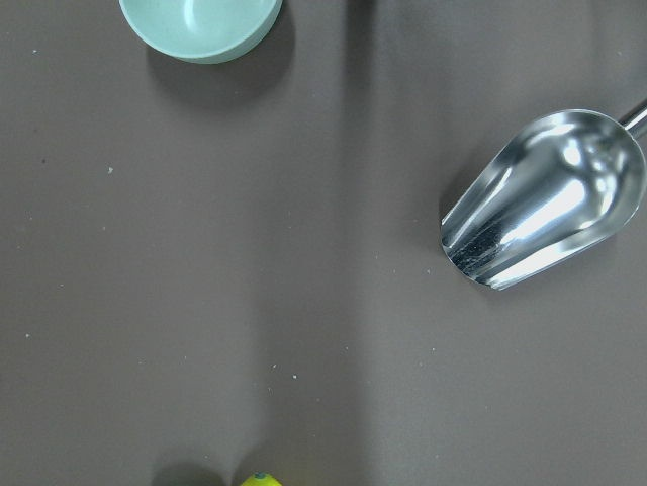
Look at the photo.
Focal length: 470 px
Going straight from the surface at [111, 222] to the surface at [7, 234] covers 0.11 m.
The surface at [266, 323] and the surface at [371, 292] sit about 0.09 m from each other.
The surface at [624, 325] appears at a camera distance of 0.36 m.
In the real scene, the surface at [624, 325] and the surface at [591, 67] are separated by 0.20 m, point to point.
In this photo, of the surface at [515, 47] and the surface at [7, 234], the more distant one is the surface at [7, 234].
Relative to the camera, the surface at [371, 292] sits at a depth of 0.39 m.
